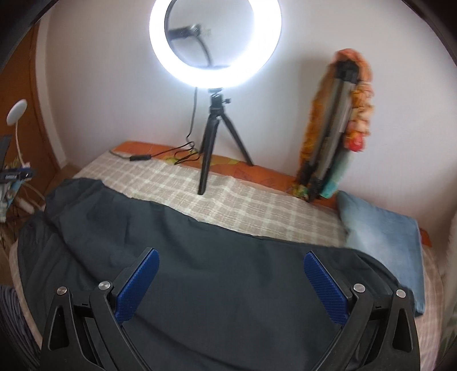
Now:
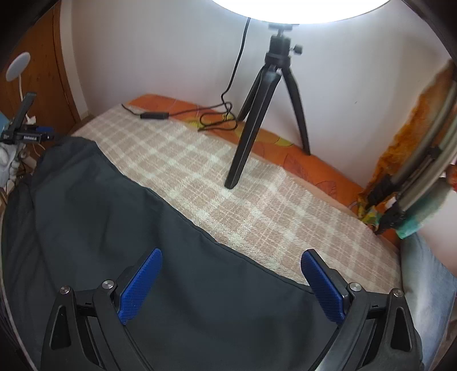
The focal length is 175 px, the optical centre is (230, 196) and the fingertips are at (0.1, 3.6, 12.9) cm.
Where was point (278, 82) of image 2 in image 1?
[218, 124]
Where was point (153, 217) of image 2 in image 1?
[159, 214]
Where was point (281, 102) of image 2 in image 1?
[226, 135]
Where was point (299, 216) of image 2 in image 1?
[247, 202]
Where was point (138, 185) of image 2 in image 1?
[144, 200]
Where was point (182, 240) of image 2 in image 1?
[178, 222]
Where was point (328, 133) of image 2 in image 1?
[263, 148]
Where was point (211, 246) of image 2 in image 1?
[196, 222]
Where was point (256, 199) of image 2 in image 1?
[218, 196]
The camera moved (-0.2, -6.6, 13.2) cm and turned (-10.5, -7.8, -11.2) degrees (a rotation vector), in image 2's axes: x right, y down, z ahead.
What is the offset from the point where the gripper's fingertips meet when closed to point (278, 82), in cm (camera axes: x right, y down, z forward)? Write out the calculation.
Same point in image 1: (218, 124)
Lens distortion: too large to triangulate
Depth by eye: about 17.1 cm
Right of the camera: about 5.7 cm
Down from the camera: about -13.7 cm
Offset = (right, down, depth) - fingertips = (5.7, -13.7, 17.1) - (0.1, 3.6, 12.9) = (5.6, -17.3, 4.2) cm
Between the fingers? no
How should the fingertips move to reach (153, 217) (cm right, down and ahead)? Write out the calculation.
Same point in image 1: (159, 214)
Lens distortion: small
Without the rotation = (159, 214) rotated by (10.5, 7.8, 11.2) degrees = (186, 171)
Shift in y = 171 - 217 = -46 px
Pixels from centre = 171 - 196 = -25 px
Depth = (focal length * move down - pixels from centre * move ahead) / shift = (175 * (-6.6) - (-25) * 13.2) / (-46) = (-1155 - (-330)) / (-46) = -825 / (-46) = 17.9 cm
Right of the camera: about -8.5 cm
Down from the camera: about 2.2 cm
Offset = (right, down, depth) - fingertips = (-8.5, 2.2, 17.9) - (0.1, 3.6, 12.9) = (-8.6, -1.4, 5.0) cm
Between the fingers? no
